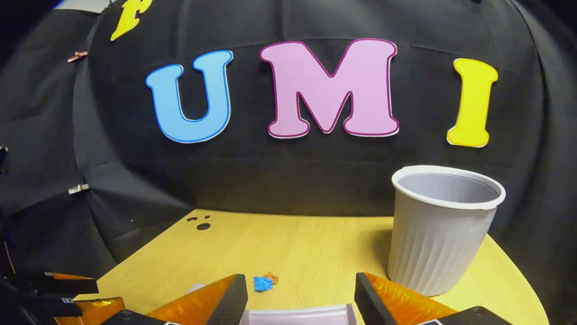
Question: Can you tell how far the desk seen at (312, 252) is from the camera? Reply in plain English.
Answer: Approximately 52.9 centimeters.

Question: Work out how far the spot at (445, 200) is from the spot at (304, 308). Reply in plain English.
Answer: Straight line: 41.0 centimeters.

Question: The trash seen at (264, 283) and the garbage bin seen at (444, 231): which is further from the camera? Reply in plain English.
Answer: It would be the trash.

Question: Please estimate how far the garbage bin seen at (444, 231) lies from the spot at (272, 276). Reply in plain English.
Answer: Approximately 37.5 centimeters.

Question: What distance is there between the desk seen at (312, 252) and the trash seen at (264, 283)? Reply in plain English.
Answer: About 17.6 centimeters, straight-line.

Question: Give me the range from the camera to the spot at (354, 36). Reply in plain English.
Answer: Roughly 48.3 centimeters from the viewpoint.

